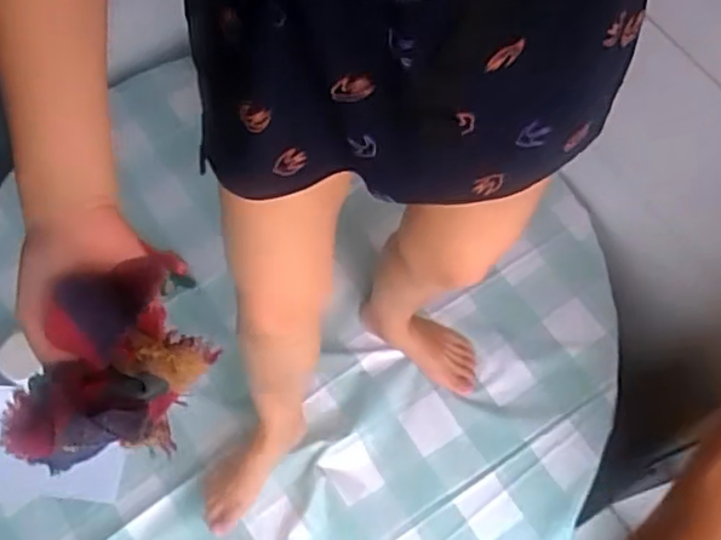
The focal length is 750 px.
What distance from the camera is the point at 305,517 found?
1119 millimetres

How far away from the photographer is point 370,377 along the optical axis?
1210 millimetres

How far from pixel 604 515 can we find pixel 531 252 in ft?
1.43

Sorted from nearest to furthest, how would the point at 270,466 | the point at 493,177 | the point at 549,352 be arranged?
1. the point at 493,177
2. the point at 270,466
3. the point at 549,352

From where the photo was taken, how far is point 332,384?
3.929ft

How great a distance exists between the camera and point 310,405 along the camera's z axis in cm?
117.6

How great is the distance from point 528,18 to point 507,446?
78.3cm

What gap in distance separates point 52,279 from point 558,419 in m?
0.91

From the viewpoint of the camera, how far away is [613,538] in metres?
1.17

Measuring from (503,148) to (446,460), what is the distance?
655mm

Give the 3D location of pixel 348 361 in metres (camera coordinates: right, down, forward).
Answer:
(-0.020, 0.149, 1.219)

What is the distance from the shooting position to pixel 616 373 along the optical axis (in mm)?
1194

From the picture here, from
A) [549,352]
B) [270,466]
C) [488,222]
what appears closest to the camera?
[488,222]

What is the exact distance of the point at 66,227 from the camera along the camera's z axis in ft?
1.46

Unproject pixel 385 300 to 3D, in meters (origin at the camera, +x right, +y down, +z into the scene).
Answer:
(0.040, 0.049, 1.179)

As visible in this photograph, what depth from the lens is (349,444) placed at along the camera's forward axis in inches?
45.38

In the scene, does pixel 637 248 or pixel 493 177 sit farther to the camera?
pixel 637 248

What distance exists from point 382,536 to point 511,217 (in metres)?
0.58

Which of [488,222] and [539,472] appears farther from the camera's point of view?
[539,472]

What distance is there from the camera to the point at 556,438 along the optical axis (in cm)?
116.0

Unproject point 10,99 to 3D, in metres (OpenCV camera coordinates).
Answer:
(-0.209, -0.102, 0.440)

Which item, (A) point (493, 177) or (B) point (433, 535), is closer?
(A) point (493, 177)

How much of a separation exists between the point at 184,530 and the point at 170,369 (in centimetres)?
80.8
